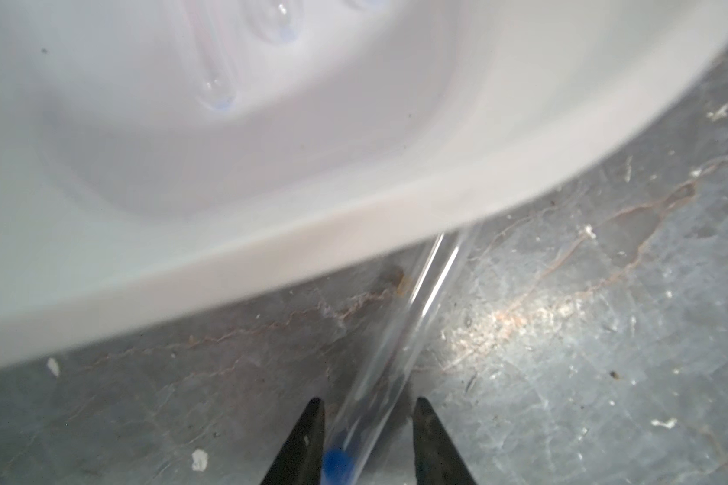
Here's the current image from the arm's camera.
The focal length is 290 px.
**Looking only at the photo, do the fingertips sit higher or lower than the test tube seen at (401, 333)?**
lower

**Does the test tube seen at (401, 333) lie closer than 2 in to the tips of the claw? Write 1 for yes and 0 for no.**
1

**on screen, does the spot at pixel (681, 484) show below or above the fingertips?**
below

